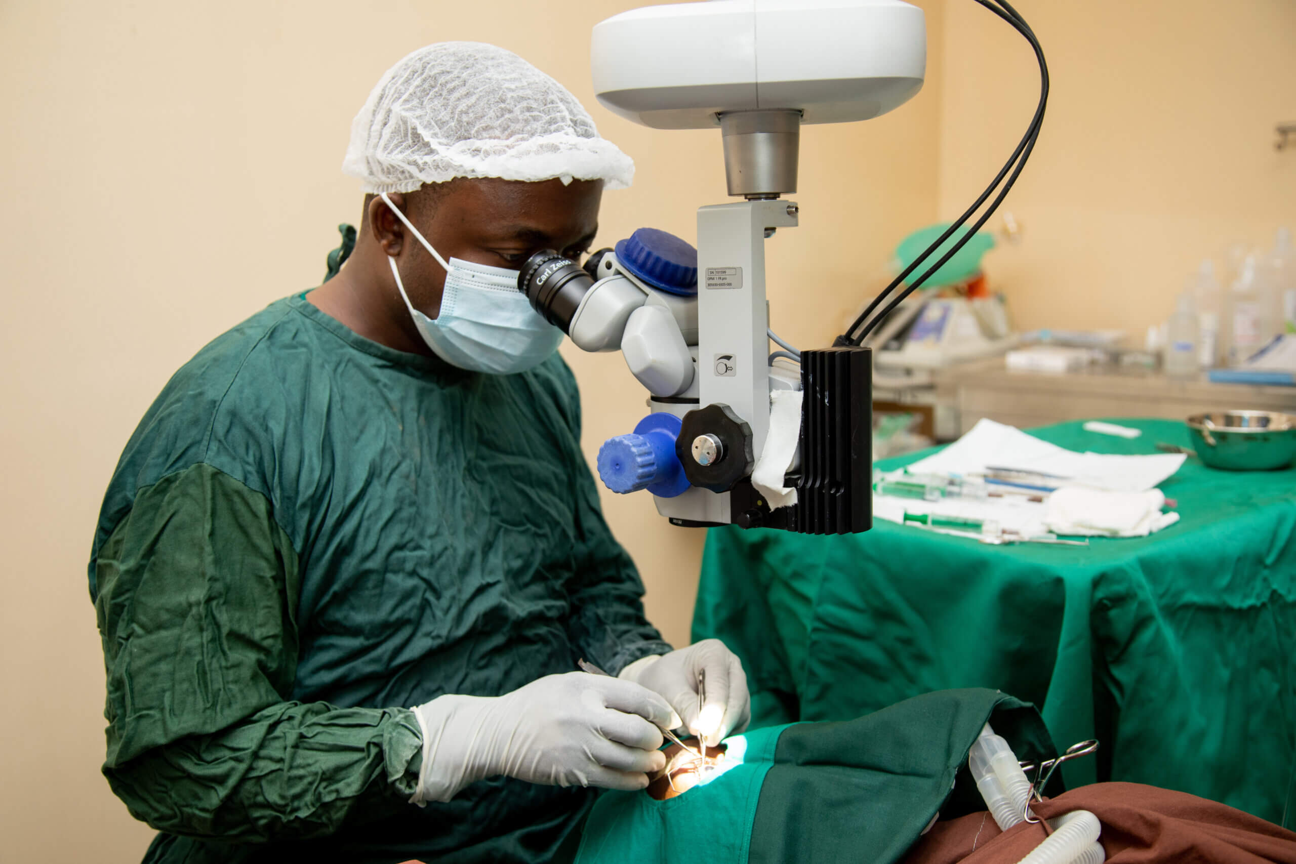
Q1. What's the range from the camera to the white latex glove at pixel <543, 735> (metres)? Digits only.
A1. 1.14

Q2. Which one is deeper in the image, the plastic bottle at pixel <1251, 311> or the mask ear loop at pixel <394, 260>?
A2. plastic bottle

Q3. Say which is nearer to the lens: the spot at <1213, 76> or the surgical face mask at pixel <480, 316>.
A3. surgical face mask at pixel <480, 316>

Q4. Calculate the distance from the mask ear loop at pixel <394, 260> to the white hairnet cap at pixel <475, 124>. Give it in metres. Digits only.
A4. 0.15

Q5. Please report the distance between the lens and the white hairnet cap at pixel <475, 124>. Give it in metres. Digits only.
A5. 1.20

Q6. How far away from the viewer does the spot at <389, 232> sit (metres)? Digits only.
A6. 1.25

Q7. As seen in the photo, which lies farther from the camera: the spot at <1108, 17> or the spot at <1084, 662>?
A7. spot at <1108, 17>

